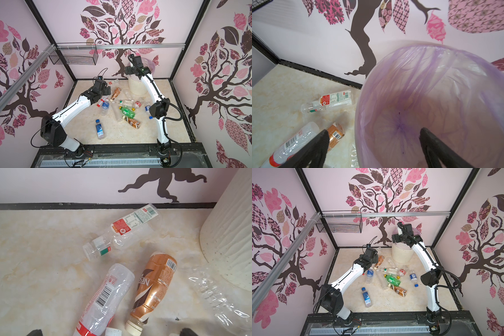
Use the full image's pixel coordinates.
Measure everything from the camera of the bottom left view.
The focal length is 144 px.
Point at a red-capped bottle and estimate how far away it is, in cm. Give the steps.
Location: (97, 312)
Opposite edges: (83, 312), (107, 326)
Size in pixels = √((107 - 83)² + (326 - 312)²) = 28 px
Real size ≈ 5.1 cm
Distance from the camera = focal length · real size / size in pixels = 144 · 5.1 / 28 = 26.2 cm
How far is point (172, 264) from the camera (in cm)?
29.2
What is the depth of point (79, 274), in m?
0.36
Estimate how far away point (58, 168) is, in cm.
39.0
